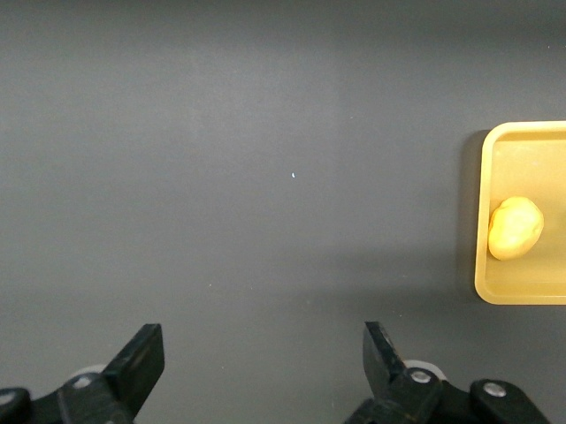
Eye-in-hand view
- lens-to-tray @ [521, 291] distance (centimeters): 50.1
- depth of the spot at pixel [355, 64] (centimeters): 49.3
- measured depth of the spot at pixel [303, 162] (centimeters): 51.5
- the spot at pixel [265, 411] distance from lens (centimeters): 57.2
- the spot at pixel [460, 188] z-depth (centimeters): 50.8
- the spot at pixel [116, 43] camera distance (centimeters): 50.7
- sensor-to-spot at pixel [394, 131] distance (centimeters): 50.2
